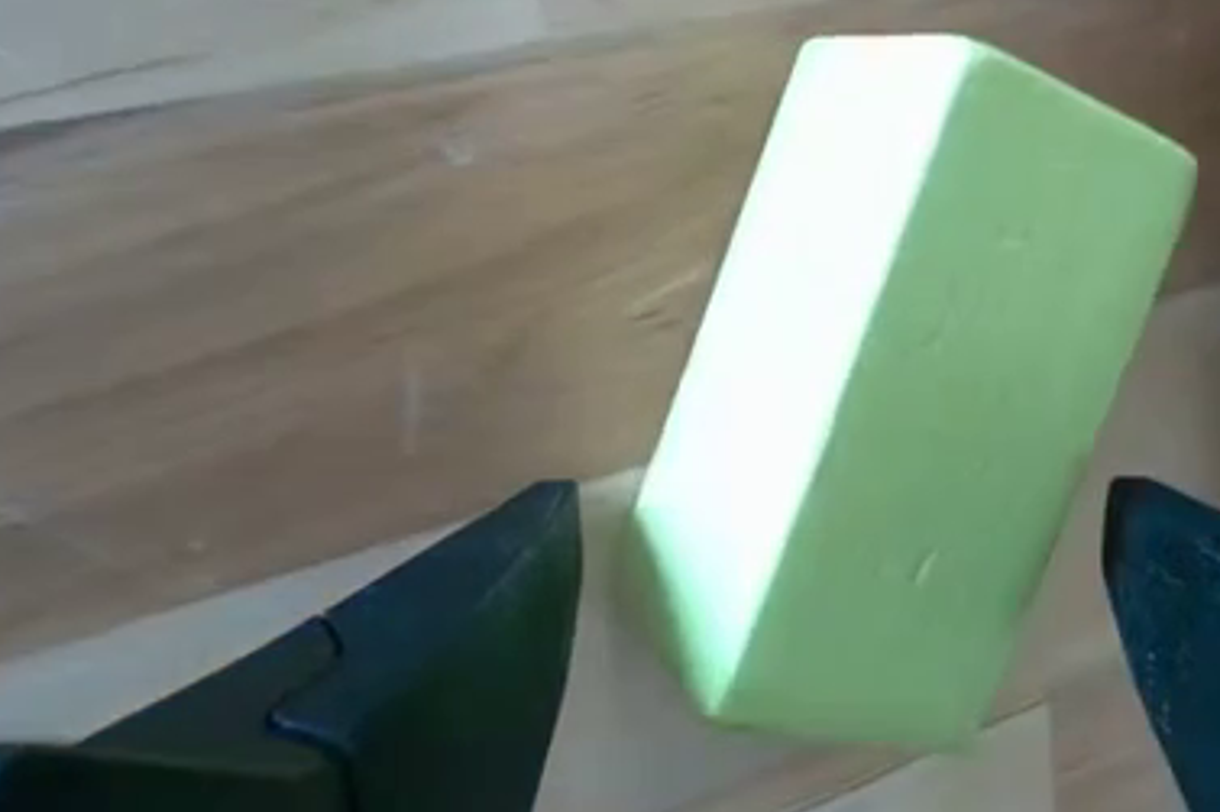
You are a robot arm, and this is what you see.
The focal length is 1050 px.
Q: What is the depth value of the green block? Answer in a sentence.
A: Measured from the camera, the green block is 82 millimetres away.
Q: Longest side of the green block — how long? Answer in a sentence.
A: Lengthwise, the green block comes in at around 58 millimetres.
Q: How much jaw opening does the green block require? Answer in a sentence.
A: The true width of the green block is 38 millimetres.
